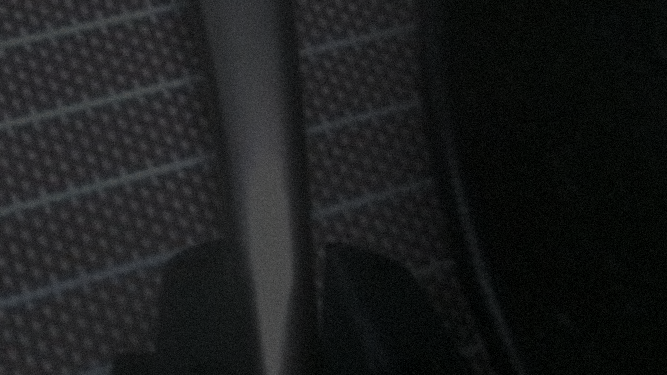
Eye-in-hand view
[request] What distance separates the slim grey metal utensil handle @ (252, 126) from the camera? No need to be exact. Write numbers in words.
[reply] Ten centimetres
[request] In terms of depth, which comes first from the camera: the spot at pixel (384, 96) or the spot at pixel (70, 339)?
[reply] The spot at pixel (70, 339)
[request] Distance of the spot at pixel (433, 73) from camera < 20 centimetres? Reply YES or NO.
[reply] YES
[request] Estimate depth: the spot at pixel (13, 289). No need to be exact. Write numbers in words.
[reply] Ten centimetres
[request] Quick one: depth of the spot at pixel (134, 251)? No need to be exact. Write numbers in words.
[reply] Eleven centimetres
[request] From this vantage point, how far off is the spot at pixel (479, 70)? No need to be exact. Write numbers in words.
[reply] Eleven centimetres
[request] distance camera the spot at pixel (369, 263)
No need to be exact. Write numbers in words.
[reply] Nine centimetres
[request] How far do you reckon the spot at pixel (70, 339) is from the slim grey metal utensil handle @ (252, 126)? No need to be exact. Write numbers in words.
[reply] Four centimetres
